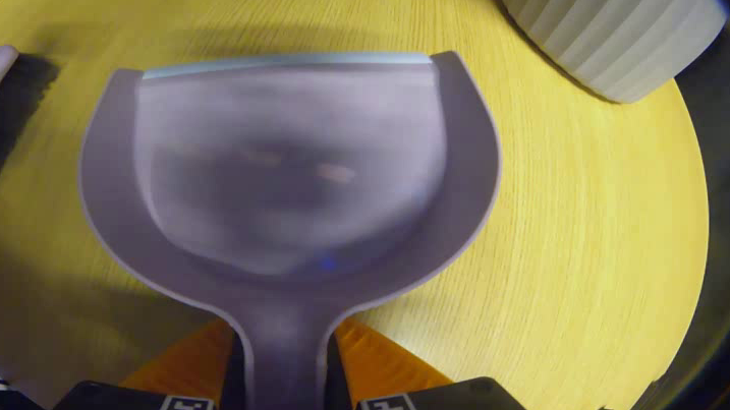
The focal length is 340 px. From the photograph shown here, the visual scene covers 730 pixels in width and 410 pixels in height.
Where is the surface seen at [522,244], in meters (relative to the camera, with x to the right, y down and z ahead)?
(0.093, 0.027, 0.174)

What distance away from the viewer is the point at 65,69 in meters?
0.15

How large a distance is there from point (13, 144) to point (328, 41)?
0.25 meters

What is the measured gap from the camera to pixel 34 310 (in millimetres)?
116

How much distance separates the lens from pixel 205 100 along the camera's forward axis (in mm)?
148

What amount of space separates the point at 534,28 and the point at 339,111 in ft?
0.61

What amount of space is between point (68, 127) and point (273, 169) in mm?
151

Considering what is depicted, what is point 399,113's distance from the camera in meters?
0.17

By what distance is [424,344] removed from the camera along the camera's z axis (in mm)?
156

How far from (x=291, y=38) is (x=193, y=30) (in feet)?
0.24

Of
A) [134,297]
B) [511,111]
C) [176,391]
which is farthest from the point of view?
[511,111]

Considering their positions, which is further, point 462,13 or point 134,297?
point 462,13

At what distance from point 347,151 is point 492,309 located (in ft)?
0.42

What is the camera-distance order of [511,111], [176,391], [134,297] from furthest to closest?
[511,111]
[134,297]
[176,391]

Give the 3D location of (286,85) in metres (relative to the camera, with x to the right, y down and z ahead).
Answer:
(-0.038, -0.070, 0.154)

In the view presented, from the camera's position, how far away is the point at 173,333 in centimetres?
13.6

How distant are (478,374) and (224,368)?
0.14 meters

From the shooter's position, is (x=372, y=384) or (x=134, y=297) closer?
(x=372, y=384)

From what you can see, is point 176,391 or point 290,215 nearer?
point 176,391

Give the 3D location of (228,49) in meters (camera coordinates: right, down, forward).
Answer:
(-0.083, -0.114, 0.173)

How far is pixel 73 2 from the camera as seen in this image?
0.519 ft

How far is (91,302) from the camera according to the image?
0.13m

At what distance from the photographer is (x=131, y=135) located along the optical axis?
0.453ft
